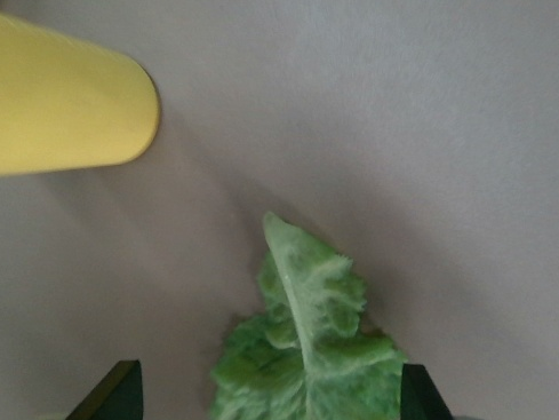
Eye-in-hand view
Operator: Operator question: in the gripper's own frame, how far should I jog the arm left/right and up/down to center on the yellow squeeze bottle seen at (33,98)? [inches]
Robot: Left: 3 in / up: 4 in
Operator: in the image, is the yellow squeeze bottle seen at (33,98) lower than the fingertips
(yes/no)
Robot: No
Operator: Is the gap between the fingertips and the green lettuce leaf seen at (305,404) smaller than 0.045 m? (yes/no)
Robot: No
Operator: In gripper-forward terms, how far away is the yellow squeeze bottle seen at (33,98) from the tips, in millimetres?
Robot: 6 mm
